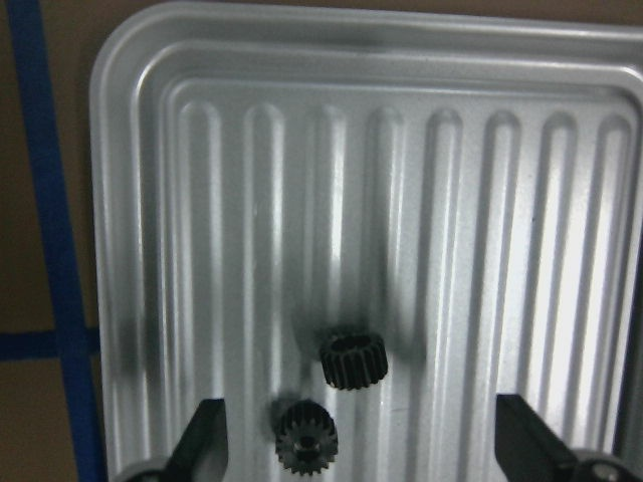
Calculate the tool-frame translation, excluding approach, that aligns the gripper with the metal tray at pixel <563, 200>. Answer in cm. right by 7.6 centimetres; up by 7.1 centimetres
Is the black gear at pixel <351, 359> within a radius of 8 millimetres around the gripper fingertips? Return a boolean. false
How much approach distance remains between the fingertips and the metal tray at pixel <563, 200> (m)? 0.019 metres
